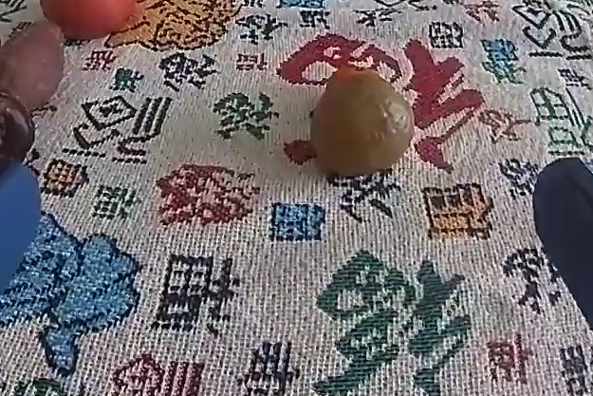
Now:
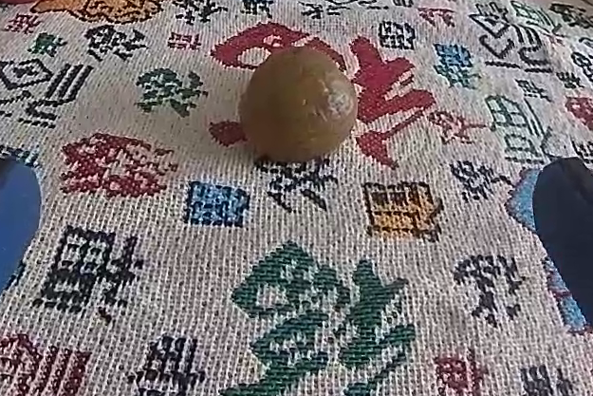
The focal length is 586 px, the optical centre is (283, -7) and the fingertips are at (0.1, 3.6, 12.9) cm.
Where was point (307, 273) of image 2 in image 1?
[379, 276]
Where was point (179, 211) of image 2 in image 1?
[266, 231]
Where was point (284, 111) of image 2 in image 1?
[350, 136]
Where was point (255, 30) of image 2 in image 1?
[315, 43]
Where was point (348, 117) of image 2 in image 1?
[406, 132]
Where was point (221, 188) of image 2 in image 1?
[300, 206]
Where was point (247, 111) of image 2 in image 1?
[316, 131]
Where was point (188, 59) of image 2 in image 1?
[257, 80]
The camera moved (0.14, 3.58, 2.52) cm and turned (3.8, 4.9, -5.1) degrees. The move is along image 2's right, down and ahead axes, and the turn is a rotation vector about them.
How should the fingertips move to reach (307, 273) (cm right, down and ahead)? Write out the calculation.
Same point in image 1: (379, 276)
Lens distortion: too large to triangulate
Depth ≈ 18.9 cm
Right of the camera ≈ 0.9 cm
Down from the camera ≈ 9.8 cm
From the fingertips = (right, down, depth) - fingertips = (0.9, 9.8, 18.9) - (0.1, 3.6, 12.9) = (0.8, 6.2, 6.0) cm
If I closed now, would that point be between the fingertips? no
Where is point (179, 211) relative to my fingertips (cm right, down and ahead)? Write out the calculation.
Same point in image 1: (266, 231)
Lens distortion: significant, but it mostly cancels in the depth
With the camera's turn undone = (266, 231) rotated by (-3.8, -4.9, 5.1) degrees = (191, 275)
Parallax in y = 275 - 211 = 64 px
Pixels from centre = 275 - (-7) = 282 px
Depth = (focal length * move down - pixels from centre * move ahead) / parallax = (586 * 3.58 - 282 * 2.52) / 64 = (2097.88 - 710.64) / 64 = 1387.24 / 64 = 21.7 cm
Right of the camera ≈ -4.1 cm
Down from the camera ≈ 8.6 cm
From the fingertips = (right, down, depth) - fingertips = (-4.1, 8.6, 21.7) - (0.1, 3.6, 12.9) = (-4.2, 5.0, 8.8) cm
If I closed now, would that point be between the fingertips? no
